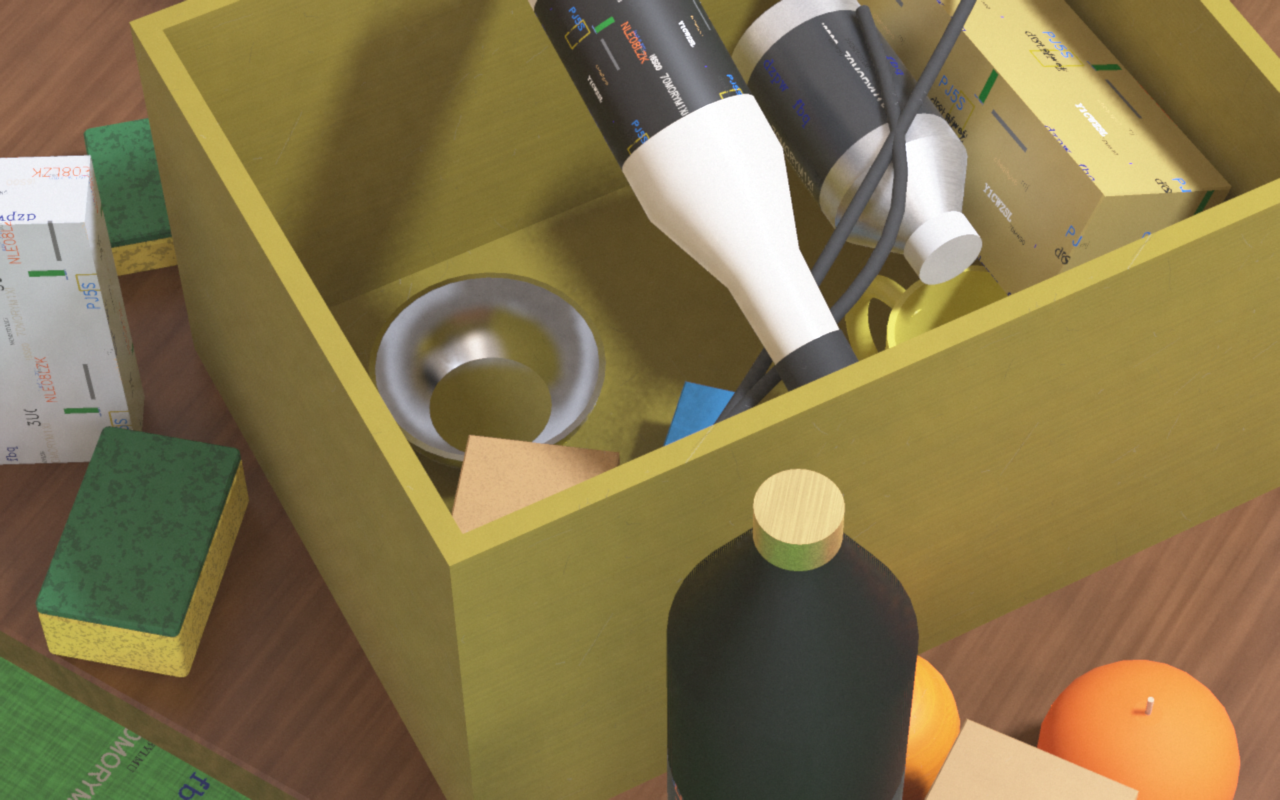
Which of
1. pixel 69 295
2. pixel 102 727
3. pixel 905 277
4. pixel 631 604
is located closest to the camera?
pixel 631 604

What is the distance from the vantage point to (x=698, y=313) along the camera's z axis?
1511 mm

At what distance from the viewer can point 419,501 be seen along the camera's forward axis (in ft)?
3.896

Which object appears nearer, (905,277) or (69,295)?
(69,295)

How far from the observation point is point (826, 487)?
107.9 centimetres

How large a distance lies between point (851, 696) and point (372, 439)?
0.216m

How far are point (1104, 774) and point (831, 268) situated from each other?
32.7cm

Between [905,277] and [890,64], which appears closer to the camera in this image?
[890,64]

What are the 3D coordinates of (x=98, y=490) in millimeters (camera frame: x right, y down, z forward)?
(-234, 39, 1412)

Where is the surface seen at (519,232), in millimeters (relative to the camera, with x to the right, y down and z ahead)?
(-57, -79, 1541)

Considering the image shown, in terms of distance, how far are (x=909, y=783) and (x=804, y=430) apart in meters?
0.180

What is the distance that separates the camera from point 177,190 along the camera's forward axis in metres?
1.381

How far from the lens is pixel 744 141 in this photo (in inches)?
50.15

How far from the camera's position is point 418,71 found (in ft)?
4.665

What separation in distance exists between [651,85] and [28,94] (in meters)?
0.445

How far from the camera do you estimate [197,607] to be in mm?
1396

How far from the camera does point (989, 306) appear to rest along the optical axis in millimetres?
1238
